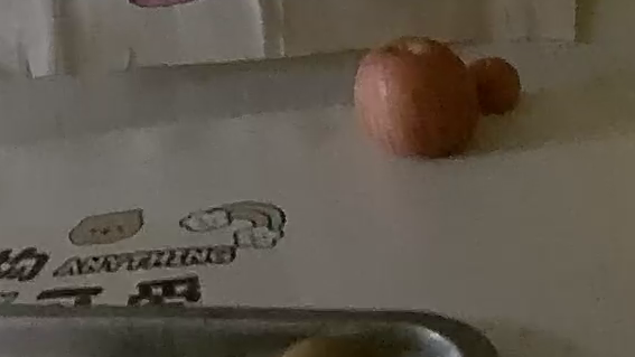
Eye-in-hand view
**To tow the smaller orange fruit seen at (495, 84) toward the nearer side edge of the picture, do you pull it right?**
Yes.

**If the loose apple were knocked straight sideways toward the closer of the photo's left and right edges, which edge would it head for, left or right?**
Right.

